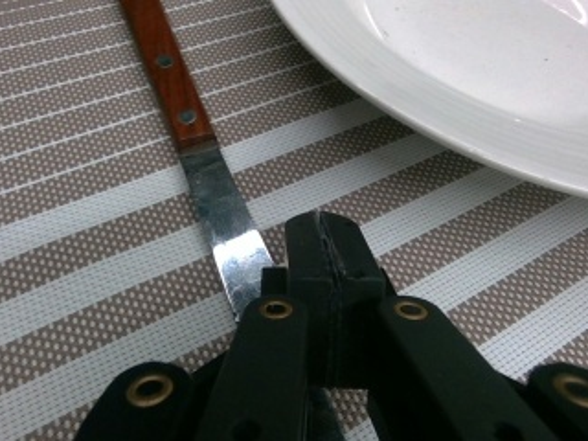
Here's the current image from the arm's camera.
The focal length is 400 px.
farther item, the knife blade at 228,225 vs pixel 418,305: The knife blade at 228,225.
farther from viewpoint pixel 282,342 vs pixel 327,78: Pixel 327,78.
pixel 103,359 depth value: 9.7 centimeters.
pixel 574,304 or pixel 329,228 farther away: Pixel 574,304.
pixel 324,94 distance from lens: 14.7 centimeters.
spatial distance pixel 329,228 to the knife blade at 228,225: 3.7 centimeters.
